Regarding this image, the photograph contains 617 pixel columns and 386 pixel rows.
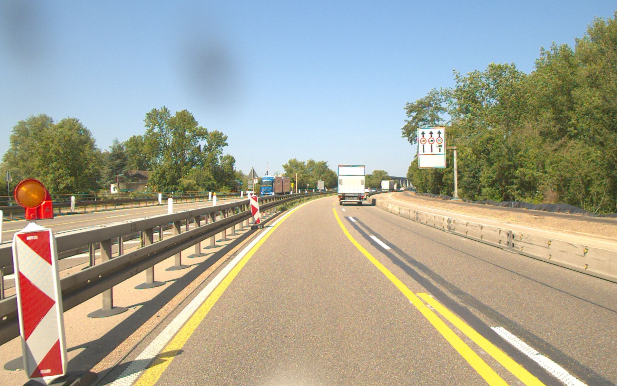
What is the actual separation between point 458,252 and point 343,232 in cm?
630

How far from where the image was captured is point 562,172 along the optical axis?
1411 inches

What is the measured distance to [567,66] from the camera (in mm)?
75491

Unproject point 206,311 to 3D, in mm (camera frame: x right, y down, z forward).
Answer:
(-1250, 1385, 6883)

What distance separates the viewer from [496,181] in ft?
164

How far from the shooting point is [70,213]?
3940 centimetres

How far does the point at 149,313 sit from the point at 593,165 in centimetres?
3362

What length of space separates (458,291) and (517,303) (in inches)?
40.8

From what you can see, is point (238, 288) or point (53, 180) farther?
point (53, 180)

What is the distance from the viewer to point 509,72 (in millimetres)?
60393

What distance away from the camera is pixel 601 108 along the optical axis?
97.4 ft

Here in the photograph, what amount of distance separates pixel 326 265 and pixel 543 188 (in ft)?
113

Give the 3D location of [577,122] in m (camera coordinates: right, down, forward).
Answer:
(33.84, -8.52, 69.80)

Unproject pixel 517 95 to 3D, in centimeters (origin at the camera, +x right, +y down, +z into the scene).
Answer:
(2263, -1008, 5999)

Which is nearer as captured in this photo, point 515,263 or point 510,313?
point 510,313

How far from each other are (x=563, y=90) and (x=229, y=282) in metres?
77.8

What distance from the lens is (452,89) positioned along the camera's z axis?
2504 inches

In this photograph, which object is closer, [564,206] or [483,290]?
[483,290]

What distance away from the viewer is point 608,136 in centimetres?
2750

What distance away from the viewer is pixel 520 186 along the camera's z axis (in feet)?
154

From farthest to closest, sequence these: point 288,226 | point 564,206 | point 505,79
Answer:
1. point 505,79
2. point 564,206
3. point 288,226

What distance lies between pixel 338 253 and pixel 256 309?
6.22 m

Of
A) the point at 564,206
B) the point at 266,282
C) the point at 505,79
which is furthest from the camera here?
the point at 505,79
